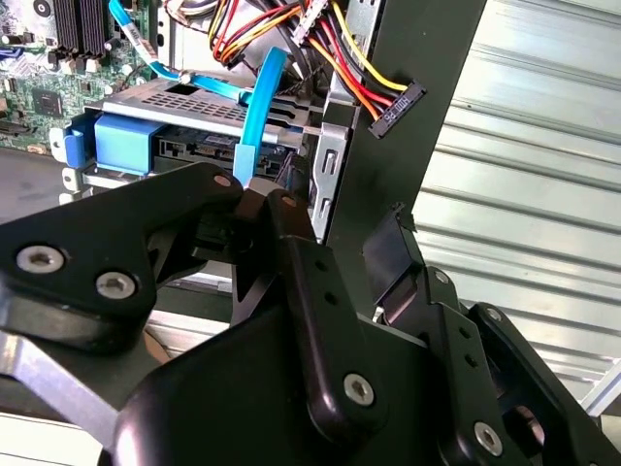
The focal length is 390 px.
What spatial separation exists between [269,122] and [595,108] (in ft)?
0.93

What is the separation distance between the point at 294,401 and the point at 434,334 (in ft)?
0.15

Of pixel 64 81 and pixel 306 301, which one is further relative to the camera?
pixel 64 81

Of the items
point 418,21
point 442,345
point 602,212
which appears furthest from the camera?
point 602,212

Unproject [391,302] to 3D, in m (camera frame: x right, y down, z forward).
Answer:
(0.027, 0.024, 0.127)

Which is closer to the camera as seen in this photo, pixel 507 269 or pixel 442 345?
pixel 442 345

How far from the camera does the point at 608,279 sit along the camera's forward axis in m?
0.40

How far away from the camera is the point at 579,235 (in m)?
0.38

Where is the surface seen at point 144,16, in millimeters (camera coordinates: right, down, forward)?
(-126, -164, 290)

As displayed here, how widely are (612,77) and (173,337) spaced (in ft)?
1.70

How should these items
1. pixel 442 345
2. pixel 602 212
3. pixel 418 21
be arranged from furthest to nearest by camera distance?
pixel 602 212
pixel 418 21
pixel 442 345

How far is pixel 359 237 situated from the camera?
19.1 cm

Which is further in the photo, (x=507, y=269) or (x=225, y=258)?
(x=507, y=269)

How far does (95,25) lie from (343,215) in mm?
255

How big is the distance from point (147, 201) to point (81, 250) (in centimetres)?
2.3

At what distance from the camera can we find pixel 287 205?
4.61 inches

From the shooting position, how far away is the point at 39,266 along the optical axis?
0.06 meters

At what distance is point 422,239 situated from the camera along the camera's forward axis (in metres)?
0.39

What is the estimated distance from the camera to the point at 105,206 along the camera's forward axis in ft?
0.26

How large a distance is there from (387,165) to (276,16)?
0.14 m

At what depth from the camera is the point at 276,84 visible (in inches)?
6.40

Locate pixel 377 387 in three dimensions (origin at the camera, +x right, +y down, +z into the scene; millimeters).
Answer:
(12, 28, 67)

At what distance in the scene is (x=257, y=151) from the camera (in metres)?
0.15
